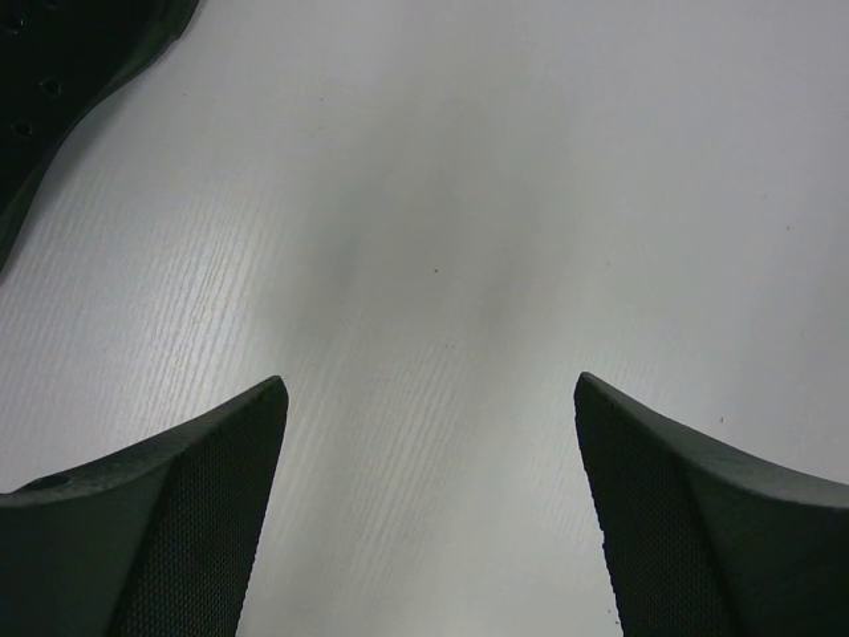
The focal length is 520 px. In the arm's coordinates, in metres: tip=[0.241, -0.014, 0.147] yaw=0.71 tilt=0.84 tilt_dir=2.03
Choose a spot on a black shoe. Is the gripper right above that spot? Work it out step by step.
Black shoe: at (69, 52)
Going straight down, the gripper lands at: (362, 337)
Offset right in the image ~ -0.117 m
Offset up in the image ~ 0.117 m
Image right, in the arm's axes = (cos(yaw), sin(yaw)) = (cos(0.71), sin(0.71)) = (0.758, 0.652)
Image up, in the arm's axes = (-sin(yaw), cos(yaw)) = (-0.652, 0.758)
Move = offset right * image right + offset up * image up = -0.117 * (0.758, 0.652) + 0.117 * (-0.652, 0.758) = (-0.165, 0.012) m
New position = tip + move = (0.241, -0.014) + (-0.165, 0.012) = (0.076, -0.002) m
Length of the move = sqrt((-0.165)**2 + 0.012**2) = 0.165 m
Lined up (within 0.02 m)? 0.165 >= 0.02, so no
